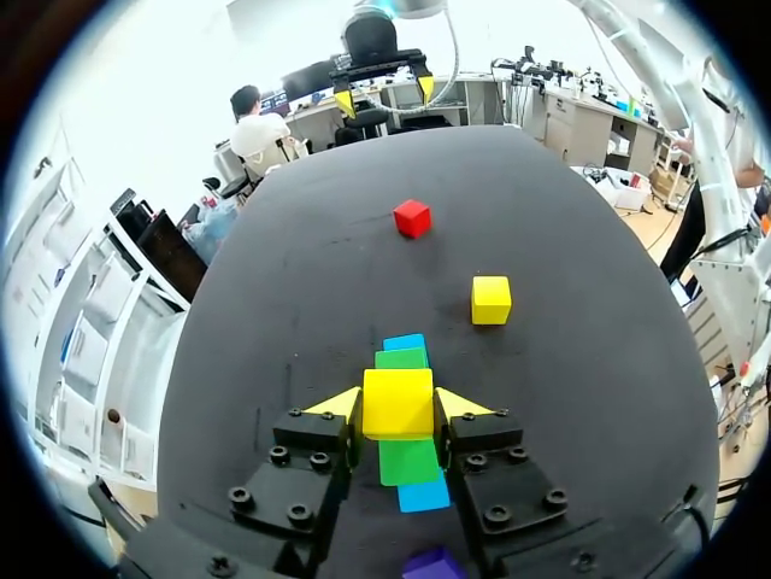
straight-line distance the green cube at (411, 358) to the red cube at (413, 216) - 7 in
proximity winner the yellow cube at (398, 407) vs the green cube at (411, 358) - the yellow cube
